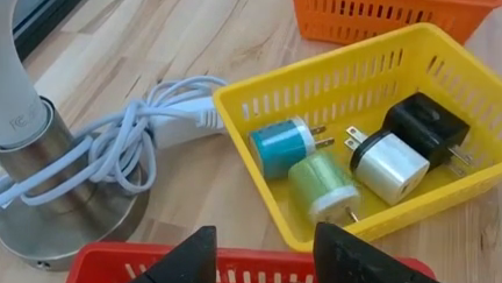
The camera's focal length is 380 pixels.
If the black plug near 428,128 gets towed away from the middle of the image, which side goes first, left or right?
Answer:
right
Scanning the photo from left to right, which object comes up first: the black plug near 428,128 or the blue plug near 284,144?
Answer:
the blue plug
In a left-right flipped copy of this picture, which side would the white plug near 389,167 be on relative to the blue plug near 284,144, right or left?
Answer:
left
